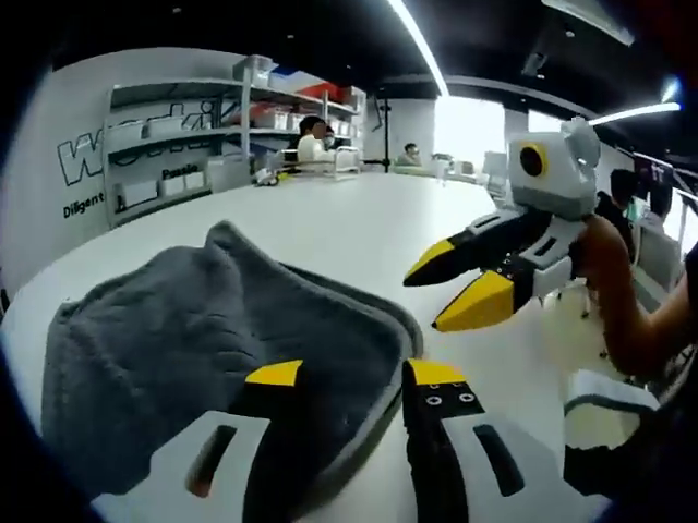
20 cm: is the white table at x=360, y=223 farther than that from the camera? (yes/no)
Yes
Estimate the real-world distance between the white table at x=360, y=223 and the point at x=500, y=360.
33.8 cm
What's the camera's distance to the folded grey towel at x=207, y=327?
15.2 cm
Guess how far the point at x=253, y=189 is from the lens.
95.9 cm
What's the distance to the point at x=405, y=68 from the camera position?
332.9 cm
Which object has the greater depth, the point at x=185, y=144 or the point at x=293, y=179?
The point at x=185, y=144
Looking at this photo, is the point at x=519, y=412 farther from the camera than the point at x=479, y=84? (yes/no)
No
